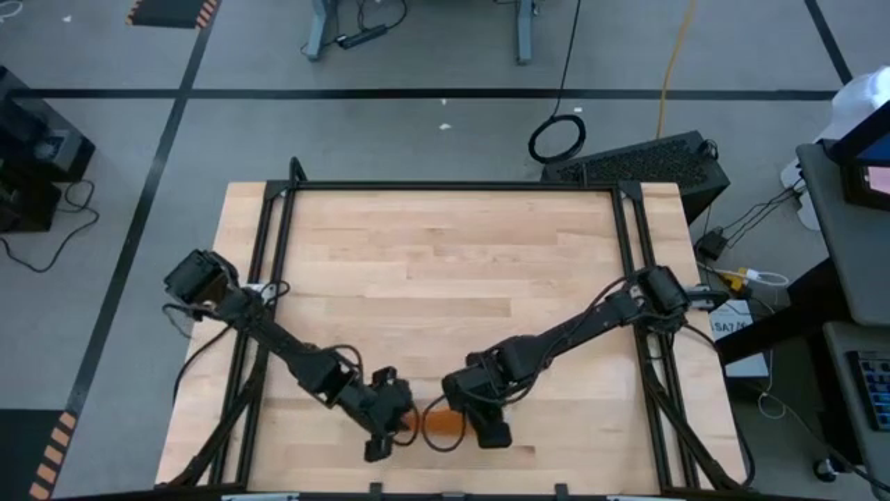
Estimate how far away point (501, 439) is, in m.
0.783
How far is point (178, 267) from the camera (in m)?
0.665
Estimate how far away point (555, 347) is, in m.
0.685
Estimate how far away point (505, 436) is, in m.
0.789
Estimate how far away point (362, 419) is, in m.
0.712
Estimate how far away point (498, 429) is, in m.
0.795
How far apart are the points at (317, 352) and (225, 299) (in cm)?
16.8
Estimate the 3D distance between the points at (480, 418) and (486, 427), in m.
0.042
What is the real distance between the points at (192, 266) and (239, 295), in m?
0.085
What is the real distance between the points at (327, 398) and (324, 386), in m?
0.021
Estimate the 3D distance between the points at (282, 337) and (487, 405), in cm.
38.2
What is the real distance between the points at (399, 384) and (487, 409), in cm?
16.9
